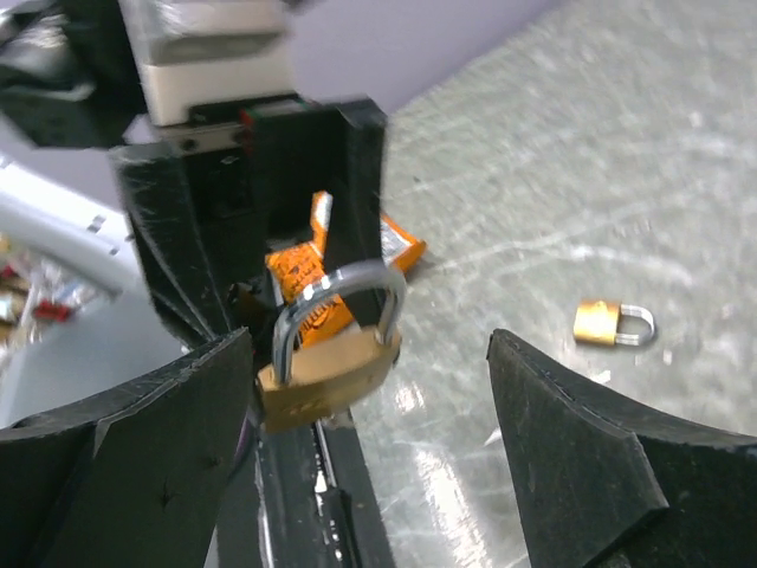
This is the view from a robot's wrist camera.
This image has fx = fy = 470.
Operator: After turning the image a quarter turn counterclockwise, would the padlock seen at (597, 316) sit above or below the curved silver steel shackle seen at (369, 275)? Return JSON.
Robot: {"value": "above"}
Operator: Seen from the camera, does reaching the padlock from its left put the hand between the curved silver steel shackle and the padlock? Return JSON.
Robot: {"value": "yes"}
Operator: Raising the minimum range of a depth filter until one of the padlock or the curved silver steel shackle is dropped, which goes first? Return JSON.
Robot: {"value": "the curved silver steel shackle"}
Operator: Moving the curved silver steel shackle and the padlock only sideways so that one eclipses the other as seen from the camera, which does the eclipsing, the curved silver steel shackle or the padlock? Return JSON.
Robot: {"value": "the curved silver steel shackle"}
